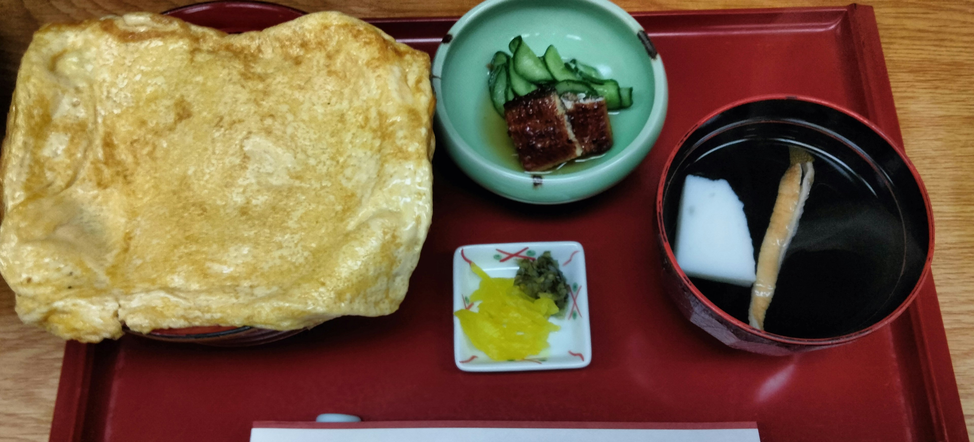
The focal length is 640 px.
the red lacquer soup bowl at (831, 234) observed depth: 0.286 meters
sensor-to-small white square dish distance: 0.331 meters
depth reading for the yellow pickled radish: 0.308 meters
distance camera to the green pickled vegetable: 0.309 meters
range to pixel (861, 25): 0.371 meters
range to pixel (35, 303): 0.251 meters
